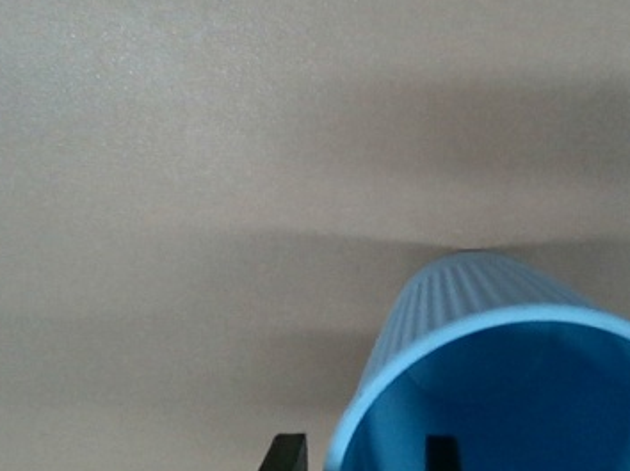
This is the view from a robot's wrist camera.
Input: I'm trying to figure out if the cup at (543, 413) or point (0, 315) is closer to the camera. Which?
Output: The cup at (543, 413), I think.
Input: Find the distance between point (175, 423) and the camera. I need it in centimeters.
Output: Depth: 24.7 centimeters.
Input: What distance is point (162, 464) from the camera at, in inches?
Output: 9.8 inches, roughly.
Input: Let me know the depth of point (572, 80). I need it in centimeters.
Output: The camera is 21.0 centimeters from point (572, 80).
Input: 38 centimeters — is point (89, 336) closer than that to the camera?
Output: Yes
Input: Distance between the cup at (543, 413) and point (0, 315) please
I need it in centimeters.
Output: 18.1 centimeters
